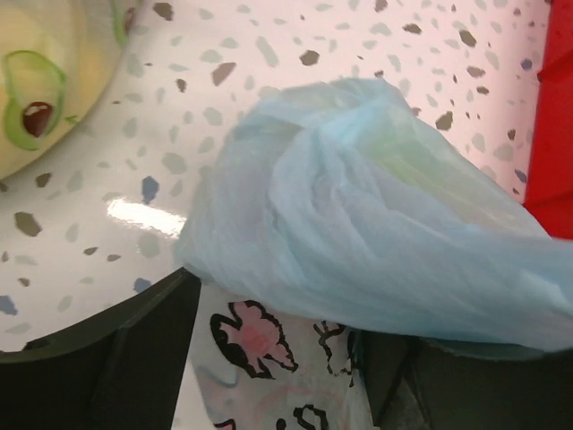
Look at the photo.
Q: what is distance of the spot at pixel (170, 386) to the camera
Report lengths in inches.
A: 4.4 inches
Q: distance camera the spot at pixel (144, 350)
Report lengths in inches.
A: 3.6 inches
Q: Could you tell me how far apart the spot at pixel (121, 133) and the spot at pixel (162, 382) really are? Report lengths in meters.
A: 0.221 meters
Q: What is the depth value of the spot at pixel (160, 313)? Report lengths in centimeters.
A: 10.2 centimeters
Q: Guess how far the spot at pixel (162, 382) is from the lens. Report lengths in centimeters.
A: 10.4 centimeters
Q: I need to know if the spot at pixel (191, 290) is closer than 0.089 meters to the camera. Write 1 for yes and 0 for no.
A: 0
